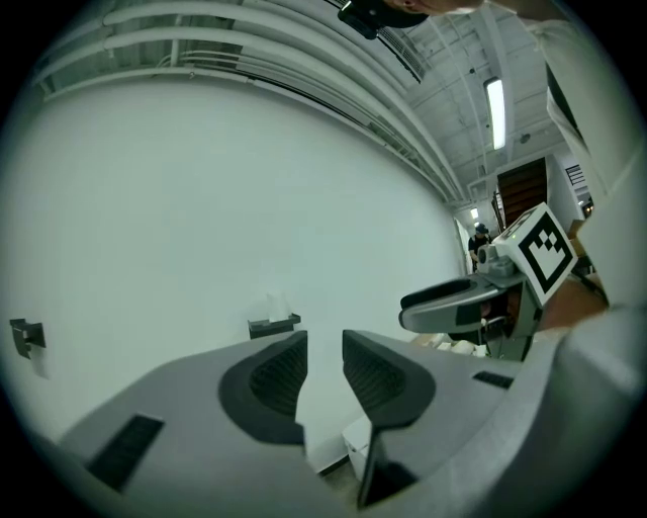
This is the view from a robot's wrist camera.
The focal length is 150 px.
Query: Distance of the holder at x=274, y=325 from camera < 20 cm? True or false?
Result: false
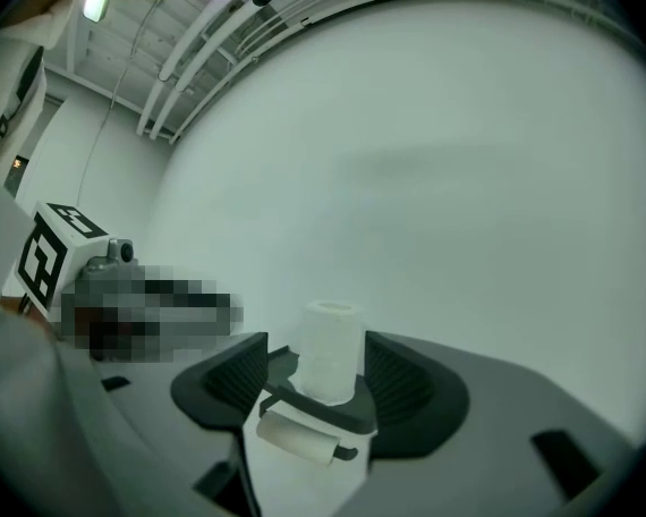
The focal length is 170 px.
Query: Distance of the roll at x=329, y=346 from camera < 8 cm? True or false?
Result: false
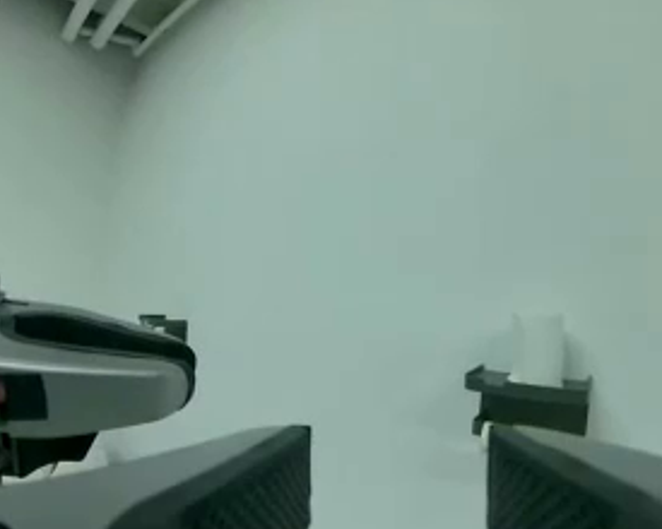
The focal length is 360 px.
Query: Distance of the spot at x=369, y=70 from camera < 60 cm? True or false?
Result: false
